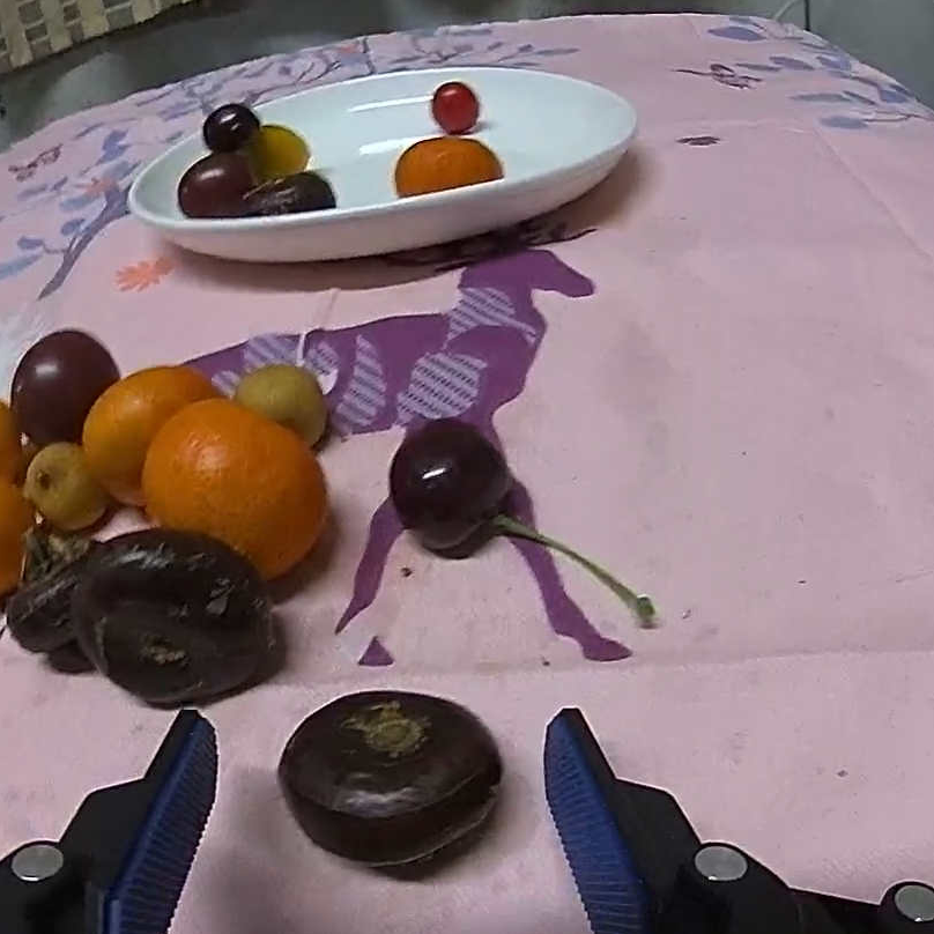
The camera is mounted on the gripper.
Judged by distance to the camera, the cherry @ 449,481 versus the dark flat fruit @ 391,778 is farther.
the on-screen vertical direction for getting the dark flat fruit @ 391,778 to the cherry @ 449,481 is up
